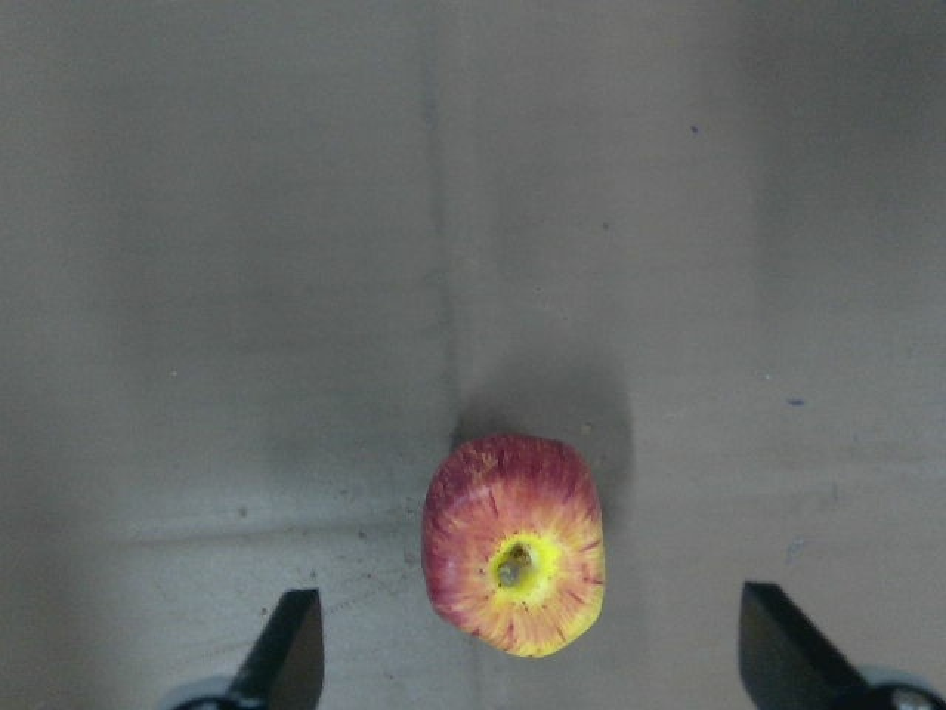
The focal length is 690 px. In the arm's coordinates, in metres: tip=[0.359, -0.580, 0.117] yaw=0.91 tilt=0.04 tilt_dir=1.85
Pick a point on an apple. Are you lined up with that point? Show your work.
Apple: at (513, 540)
Spot straight below the gripper: (512, 529)
Error right in the image ≈ 0.001 m
Error up in the image ≈ -0.004 m
Image right, in the arm's axes = (cos(yaw), sin(yaw)) = (cos(0.91), sin(0.91)) = (0.614, 0.790)
Image up, in the arm's axes = (-sin(yaw), cos(yaw)) = (-0.790, 0.614)
Move = error right × image right + error up × image up = 0.001 × (0.614, 0.790) + (-0.004) × (-0.790, 0.614) = (0.004, -0.002) m
Goal = tip + move = (0.359, -0.580) + (0.004, -0.002) = (0.363, -0.582) m
Length of the move = √(0.004² + (-0.002)²) = 0.004 m
Lined up (within 0.02 m)? 0.004 < 0.02, so yes
